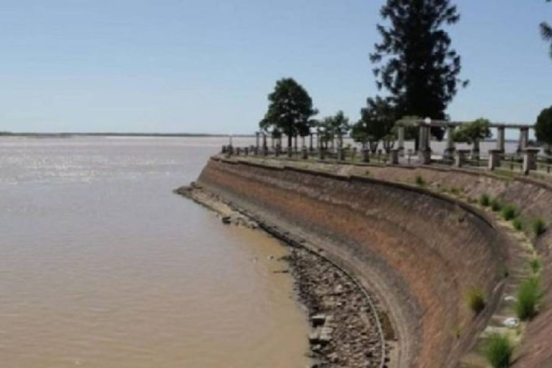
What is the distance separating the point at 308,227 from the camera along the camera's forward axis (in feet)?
106

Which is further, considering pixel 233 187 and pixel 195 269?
pixel 233 187

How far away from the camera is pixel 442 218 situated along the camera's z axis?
19.5 metres

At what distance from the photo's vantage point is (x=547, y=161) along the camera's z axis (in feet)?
77.0

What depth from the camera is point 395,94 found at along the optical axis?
4628 centimetres

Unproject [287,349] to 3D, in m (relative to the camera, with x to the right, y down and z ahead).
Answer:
(0.32, 4.53, 17.58)

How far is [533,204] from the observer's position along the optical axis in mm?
16594

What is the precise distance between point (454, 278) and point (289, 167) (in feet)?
80.6

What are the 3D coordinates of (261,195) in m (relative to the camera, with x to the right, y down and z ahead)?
(-0.98, 0.78, 43.28)

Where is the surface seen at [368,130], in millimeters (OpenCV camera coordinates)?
(7539, -4409, 52625)

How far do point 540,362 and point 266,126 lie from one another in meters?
66.7

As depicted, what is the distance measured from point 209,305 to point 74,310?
447 centimetres

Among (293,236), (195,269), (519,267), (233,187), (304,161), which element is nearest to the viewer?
(519,267)

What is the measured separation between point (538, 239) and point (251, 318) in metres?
9.89

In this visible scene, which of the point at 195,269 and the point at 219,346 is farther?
the point at 195,269

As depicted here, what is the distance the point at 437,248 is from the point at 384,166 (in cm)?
1333

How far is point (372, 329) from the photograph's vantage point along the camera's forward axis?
684 inches

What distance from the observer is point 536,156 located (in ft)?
71.2

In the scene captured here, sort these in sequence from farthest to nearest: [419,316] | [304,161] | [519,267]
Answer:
[304,161] > [419,316] > [519,267]

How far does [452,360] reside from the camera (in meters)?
9.95

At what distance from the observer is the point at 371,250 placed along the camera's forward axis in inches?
945

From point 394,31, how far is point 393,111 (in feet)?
18.8
